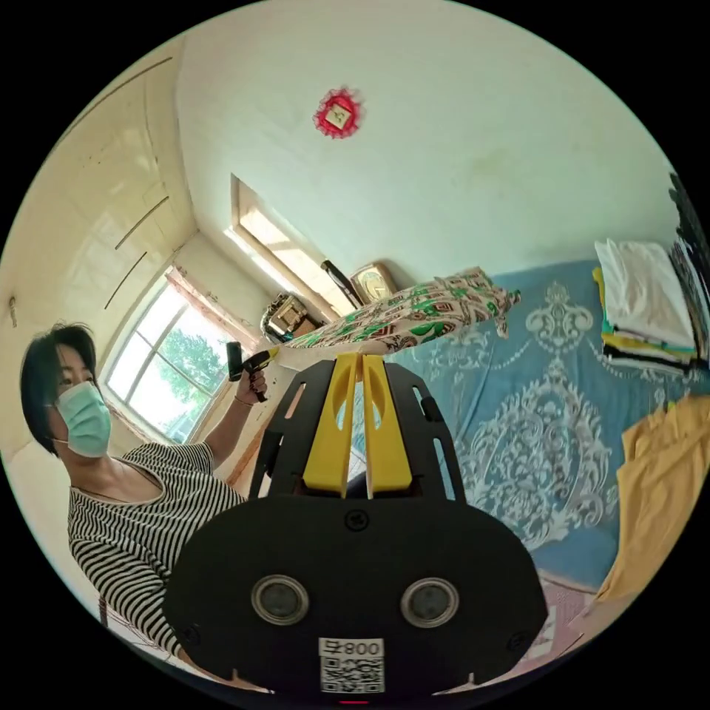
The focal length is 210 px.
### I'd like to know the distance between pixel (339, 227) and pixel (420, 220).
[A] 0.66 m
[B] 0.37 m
[A] 0.66 m

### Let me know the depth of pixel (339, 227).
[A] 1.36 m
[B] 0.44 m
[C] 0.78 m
[A] 1.36 m

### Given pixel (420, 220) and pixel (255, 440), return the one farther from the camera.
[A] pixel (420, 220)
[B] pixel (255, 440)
[B] pixel (255, 440)

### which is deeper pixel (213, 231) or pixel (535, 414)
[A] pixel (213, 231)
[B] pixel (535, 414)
[A] pixel (213, 231)

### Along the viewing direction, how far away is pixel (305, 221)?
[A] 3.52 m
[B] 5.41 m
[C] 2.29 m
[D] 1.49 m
[D] 1.49 m

